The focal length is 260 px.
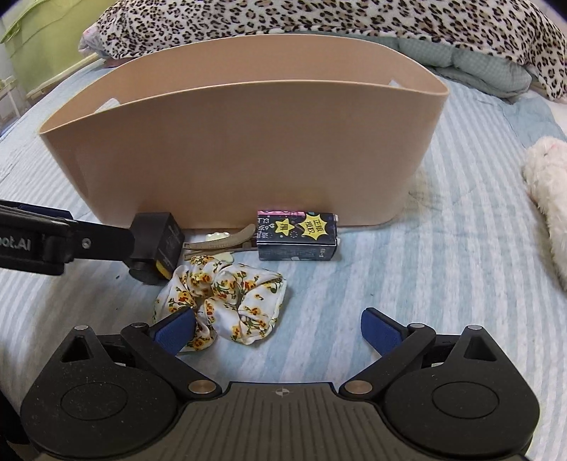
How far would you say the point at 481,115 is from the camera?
329 mm

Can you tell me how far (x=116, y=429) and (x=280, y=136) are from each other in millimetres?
132

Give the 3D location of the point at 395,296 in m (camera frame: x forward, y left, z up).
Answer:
(0.162, -0.075, -0.031)

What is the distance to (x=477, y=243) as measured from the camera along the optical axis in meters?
0.180

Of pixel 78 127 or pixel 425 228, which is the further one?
pixel 425 228

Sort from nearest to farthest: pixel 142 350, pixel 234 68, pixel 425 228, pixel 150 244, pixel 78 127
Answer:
pixel 142 350, pixel 78 127, pixel 150 244, pixel 425 228, pixel 234 68

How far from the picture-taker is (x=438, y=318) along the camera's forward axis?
150mm

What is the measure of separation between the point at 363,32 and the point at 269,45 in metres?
0.366

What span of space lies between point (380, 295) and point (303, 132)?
11.1 cm

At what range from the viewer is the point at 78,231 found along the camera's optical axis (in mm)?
99

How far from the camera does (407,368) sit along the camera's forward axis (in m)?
0.065

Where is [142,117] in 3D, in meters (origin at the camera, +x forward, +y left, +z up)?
(0.108, 0.070, 0.066)

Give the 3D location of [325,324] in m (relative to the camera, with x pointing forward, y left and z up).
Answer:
(0.154, -0.026, -0.045)

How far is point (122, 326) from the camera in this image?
0.503 feet

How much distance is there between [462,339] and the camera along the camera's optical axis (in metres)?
0.072

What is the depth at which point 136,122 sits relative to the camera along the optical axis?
0.110m

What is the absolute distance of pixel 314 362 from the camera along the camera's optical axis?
14.1 cm

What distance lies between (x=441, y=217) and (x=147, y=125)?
225 millimetres

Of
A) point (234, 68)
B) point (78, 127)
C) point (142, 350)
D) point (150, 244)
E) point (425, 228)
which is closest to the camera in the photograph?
point (142, 350)

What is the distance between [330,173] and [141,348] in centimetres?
12.8

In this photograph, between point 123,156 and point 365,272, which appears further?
point 365,272

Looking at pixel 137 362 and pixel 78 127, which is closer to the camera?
pixel 137 362

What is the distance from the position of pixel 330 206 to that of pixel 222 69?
0.704 feet
